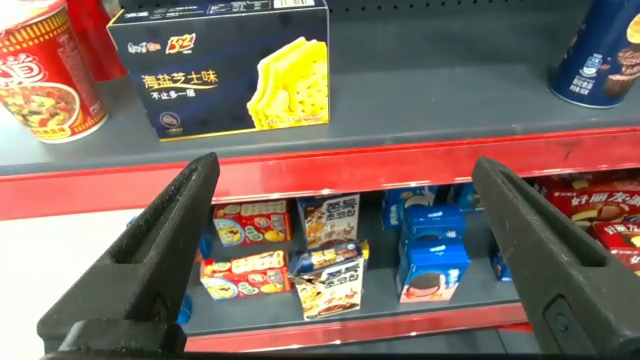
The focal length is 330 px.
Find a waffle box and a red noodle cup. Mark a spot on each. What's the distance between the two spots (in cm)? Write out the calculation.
Waffle box: at (225, 60), depth ≈ 25.3 cm
Red noodle cup: at (50, 98), depth ≈ 27.5 cm
Offset in the image plane ≈ 16.0 cm
Depth offset = 27.5 - 25.3 = 2.2 cm
Distance = √(offset in the image plane² + depth offset²) = √(16.0² + 2.2²) = 16.2 cm
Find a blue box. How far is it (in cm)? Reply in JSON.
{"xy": [434, 264], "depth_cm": 51.7}
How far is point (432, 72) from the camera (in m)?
0.37
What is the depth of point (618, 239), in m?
0.56
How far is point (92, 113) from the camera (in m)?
0.31
